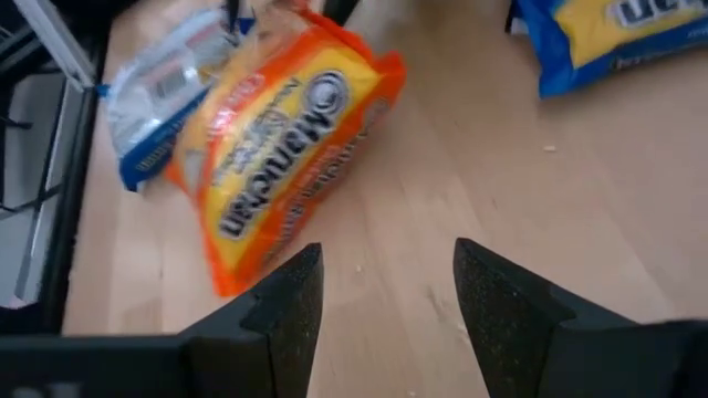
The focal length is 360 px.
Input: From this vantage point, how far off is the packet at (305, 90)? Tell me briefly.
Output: The depth of the packet at (305, 90) is 6.9 inches.
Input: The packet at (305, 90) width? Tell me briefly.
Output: The true width of the packet at (305, 90) is 5.2 inches.
